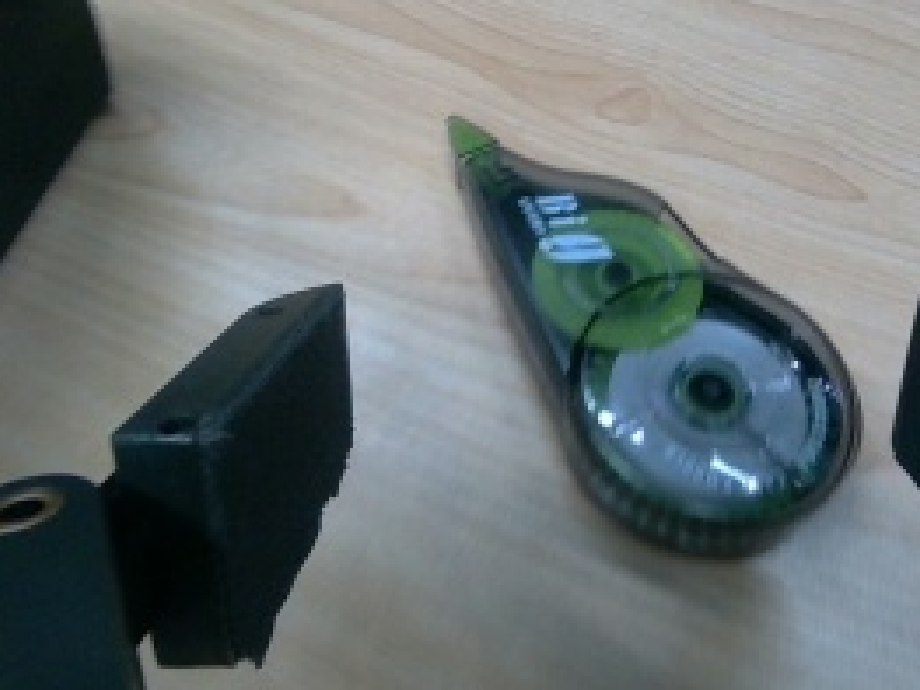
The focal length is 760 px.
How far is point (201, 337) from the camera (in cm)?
13.8
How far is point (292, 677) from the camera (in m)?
0.109
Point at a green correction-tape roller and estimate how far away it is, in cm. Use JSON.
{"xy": [655, 355], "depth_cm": 12.7}
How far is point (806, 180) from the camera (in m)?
0.173
